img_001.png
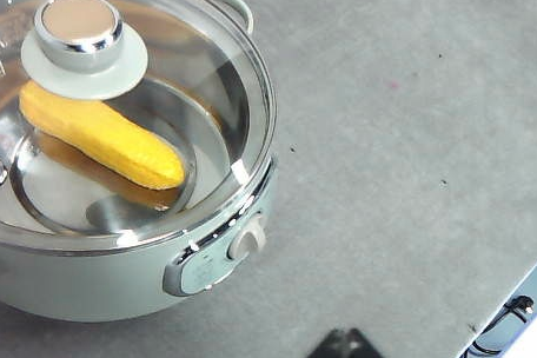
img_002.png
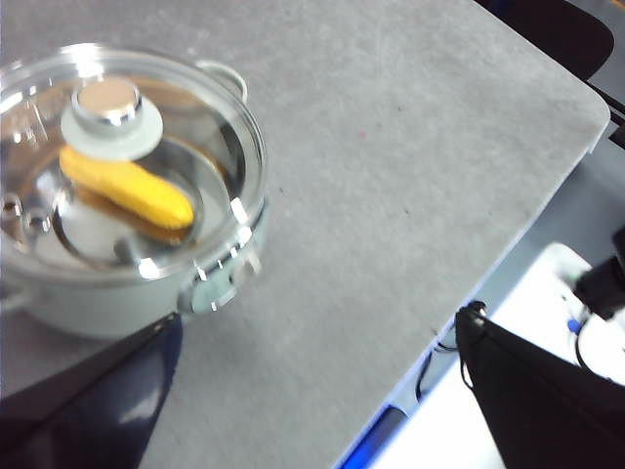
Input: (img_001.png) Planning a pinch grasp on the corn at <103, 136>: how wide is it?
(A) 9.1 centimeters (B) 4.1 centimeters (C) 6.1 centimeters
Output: (B)
